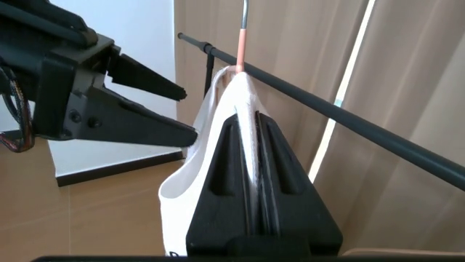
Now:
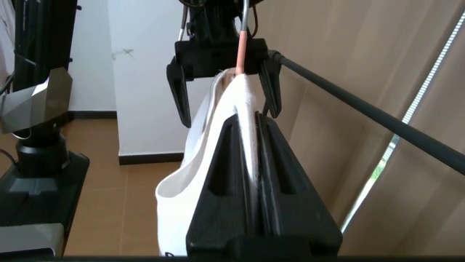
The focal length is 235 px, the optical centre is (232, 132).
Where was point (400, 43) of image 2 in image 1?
[325, 28]
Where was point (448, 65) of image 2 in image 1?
[366, 46]
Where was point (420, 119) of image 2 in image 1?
[350, 99]
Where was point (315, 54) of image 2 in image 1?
[251, 46]
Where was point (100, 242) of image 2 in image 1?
out of view
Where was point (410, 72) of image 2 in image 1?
[337, 55]
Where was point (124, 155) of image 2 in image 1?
[62, 175]
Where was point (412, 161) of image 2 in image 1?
[348, 139]
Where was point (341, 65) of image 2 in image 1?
[276, 54]
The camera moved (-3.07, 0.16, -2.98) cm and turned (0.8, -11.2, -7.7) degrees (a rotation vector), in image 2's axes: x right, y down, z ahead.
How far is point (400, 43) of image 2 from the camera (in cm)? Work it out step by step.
In image 1: (325, 28)
Lens distortion: small
Corrected for the turn = (325, 28) rotated by (-0.8, 11.2, 7.7) degrees = (398, 39)
Shift in y = 39 − 43 = -4 px, too small to triangulate
Depth ≈ 62.2 cm
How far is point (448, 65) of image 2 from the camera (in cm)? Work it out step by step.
In image 1: (366, 46)
Lens distortion: small
Corrected for the turn = (366, 46) rotated by (-0.8, 11.2, 7.7) degrees = (447, 62)
Shift in y = 62 − 65 = -3 px, too small to triangulate
Depth ≈ 52.5 cm
